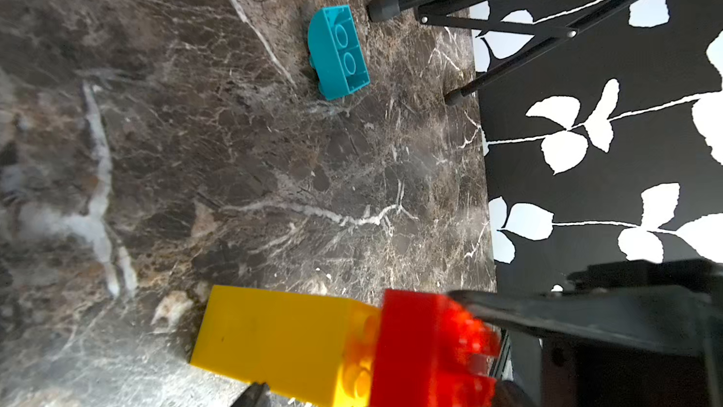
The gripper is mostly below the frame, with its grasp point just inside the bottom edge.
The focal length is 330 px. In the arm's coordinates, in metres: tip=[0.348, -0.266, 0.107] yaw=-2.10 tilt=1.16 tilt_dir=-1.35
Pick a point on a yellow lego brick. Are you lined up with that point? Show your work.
Yellow lego brick: pixel (289, 341)
Spot straight below the gripper: (344, 388)
Gap right in the image ≈ -0.002 m
Gap up in the image ≈ 0.012 m
Image right, in the arm's axes = (cos(yaw), sin(yaw)) = (cos(-2.10), sin(-2.10)) = (-0.505, -0.863)
Image up, in the arm's axes = (-sin(yaw), cos(yaw)) = (0.863, -0.505)
Move = gap right × image right + gap up × image up = -0.002 × (-0.505, -0.863) + 0.012 × (0.863, -0.505) = (0.011, -0.004) m
New position = tip + move = (0.348, -0.266) + (0.011, -0.004) = (0.359, -0.270) m
Distance to move = √(0.011² + (-0.004)²) = 0.012 m
Lined up (within 0.02 m)? 0.012 < 0.02, so yes
